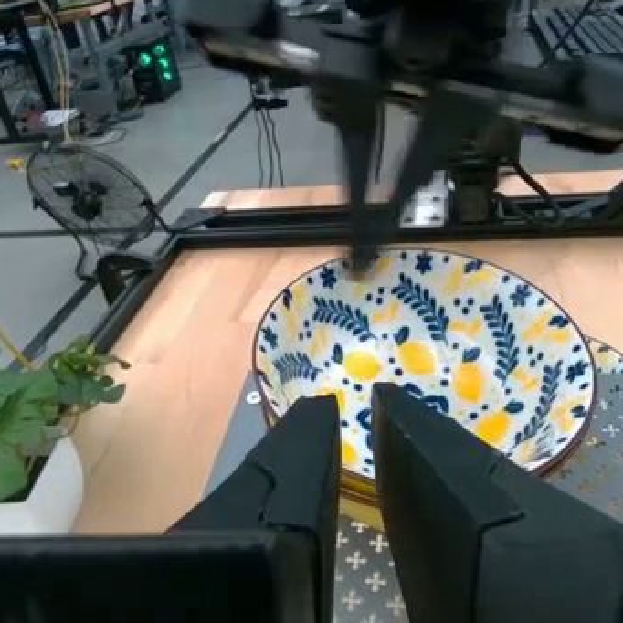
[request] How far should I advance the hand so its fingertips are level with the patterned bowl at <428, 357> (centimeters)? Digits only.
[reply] 13.2
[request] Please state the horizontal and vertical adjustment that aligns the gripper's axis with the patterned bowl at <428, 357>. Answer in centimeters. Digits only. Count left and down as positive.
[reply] -4.8, 5.4
